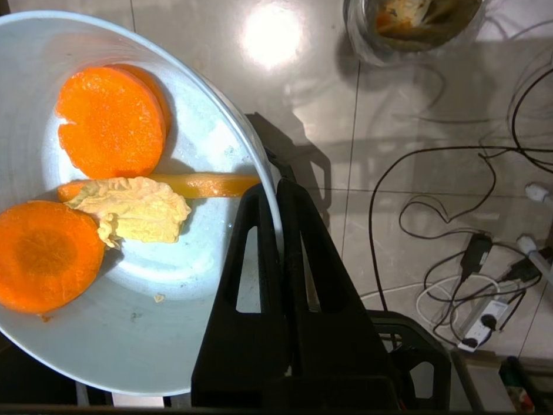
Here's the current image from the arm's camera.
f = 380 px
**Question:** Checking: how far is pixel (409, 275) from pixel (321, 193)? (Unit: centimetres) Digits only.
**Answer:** 40.8

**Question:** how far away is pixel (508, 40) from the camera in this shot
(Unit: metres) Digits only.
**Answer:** 0.959

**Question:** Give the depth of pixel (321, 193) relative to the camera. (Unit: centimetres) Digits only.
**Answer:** 117.5

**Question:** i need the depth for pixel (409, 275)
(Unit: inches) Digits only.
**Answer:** 50.1

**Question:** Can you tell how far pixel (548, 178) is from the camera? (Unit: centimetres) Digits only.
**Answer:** 109.3

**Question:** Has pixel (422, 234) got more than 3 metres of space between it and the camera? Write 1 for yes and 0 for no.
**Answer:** 0

